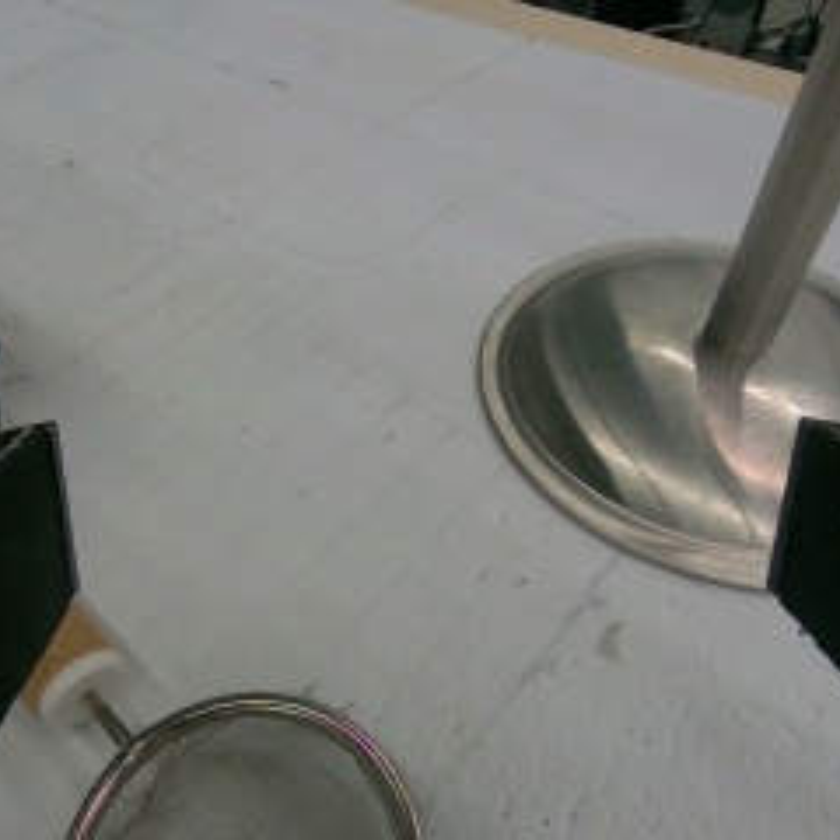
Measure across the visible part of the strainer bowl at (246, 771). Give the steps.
Physical size ≈ 6.2 cm
Opposite edges: (110, 766), (393, 766)
Size in the image = 393 - 110 = 283 px
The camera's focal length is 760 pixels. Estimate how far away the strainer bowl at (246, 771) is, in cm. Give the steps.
Depth = focal length · physical size / size in the image = 760 · 6.2 / 283 = 16.7 cm
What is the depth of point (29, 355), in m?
0.263
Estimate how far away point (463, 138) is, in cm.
35.1
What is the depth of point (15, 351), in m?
0.266
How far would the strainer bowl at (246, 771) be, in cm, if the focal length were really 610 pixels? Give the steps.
Depth = focal length · physical size / size in the image = 610 · 6.2 / 283 = 13.4 cm
